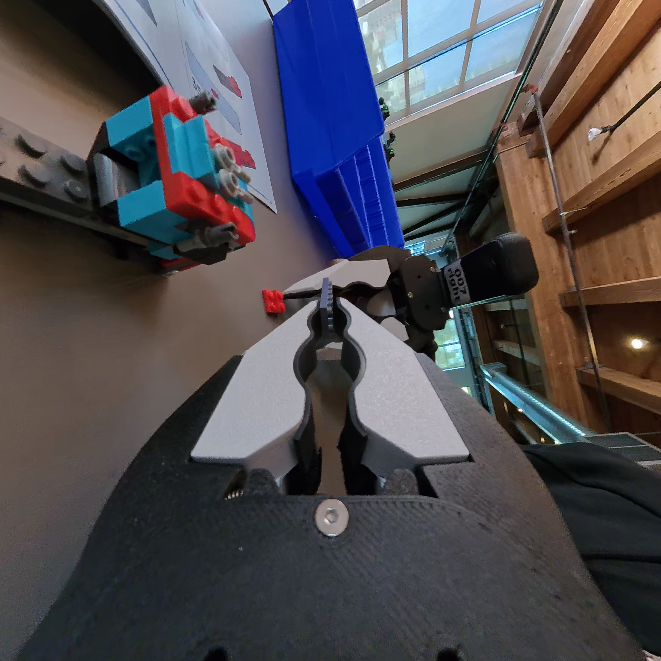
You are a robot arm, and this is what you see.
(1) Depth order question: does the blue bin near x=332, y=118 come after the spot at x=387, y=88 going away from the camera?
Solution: No.
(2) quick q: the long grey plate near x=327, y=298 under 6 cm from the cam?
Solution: No.
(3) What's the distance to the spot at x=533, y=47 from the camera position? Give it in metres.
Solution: The depth is 3.182 m.
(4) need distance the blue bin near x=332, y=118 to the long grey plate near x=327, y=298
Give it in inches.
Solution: Just about 9.8 in.
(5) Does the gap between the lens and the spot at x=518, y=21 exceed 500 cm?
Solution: No.
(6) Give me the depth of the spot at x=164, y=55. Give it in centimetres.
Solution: 12.2 cm.
